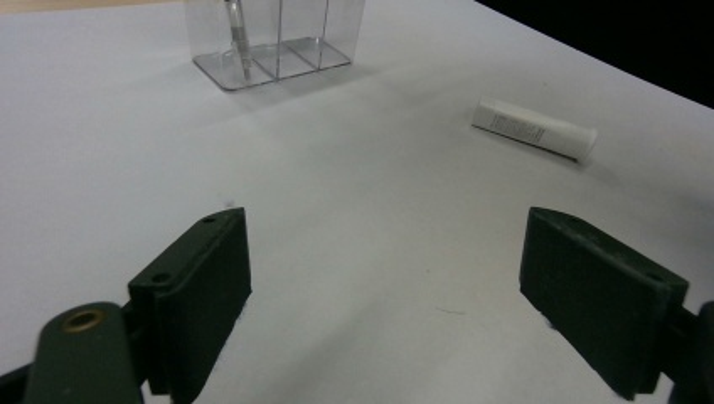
Can you measure the white tube at (534, 130) to the spot at pixel (346, 342) (inches)?
Answer: 8.6 in
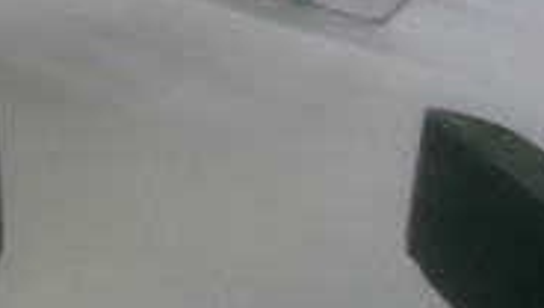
Can you measure the spot at pixel (223, 93) to the spot at pixel (45, 188) (inches)?
Answer: 3.6 in
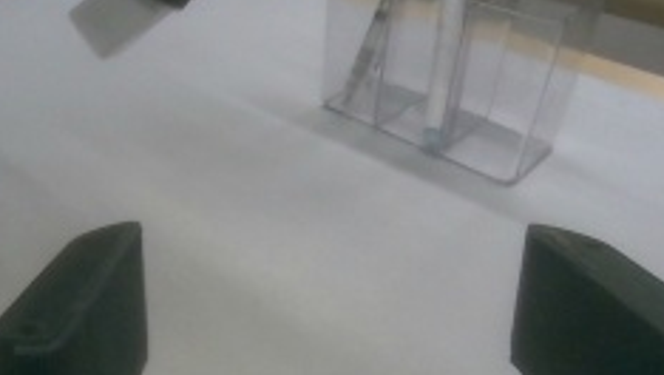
Can you measure the organizer at (466, 38) to the spot at pixel (656, 146) (inches)?
Answer: 6.0 in
